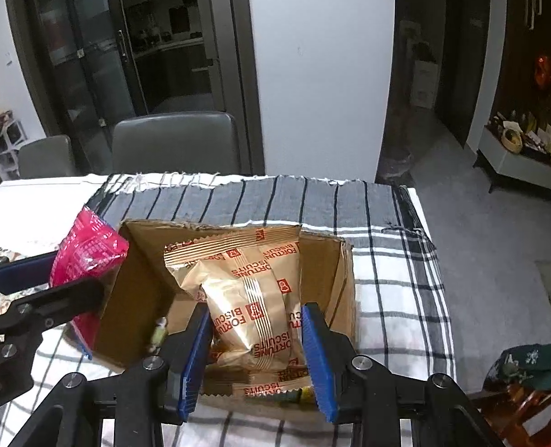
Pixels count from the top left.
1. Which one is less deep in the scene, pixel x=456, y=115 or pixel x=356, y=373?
pixel x=356, y=373
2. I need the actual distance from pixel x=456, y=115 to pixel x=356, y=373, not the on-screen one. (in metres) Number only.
3.028
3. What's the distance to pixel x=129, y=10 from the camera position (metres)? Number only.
2.381
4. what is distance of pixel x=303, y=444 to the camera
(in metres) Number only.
0.230
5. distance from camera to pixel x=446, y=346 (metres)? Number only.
0.293
